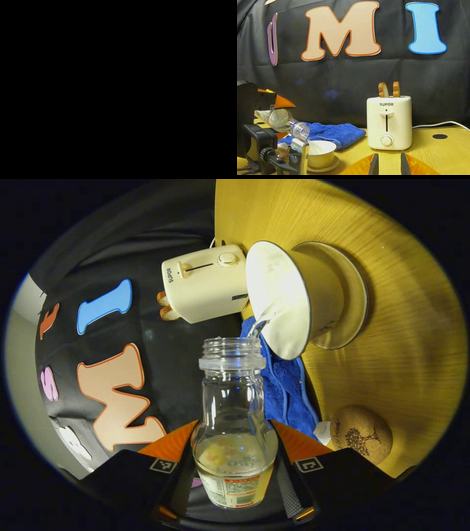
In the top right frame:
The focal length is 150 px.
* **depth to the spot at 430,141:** 15.7 inches
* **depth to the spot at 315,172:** 10.1 inches
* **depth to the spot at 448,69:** 19.6 inches
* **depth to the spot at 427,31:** 20.7 inches
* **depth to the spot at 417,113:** 22.1 inches
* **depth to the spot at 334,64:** 25.5 inches
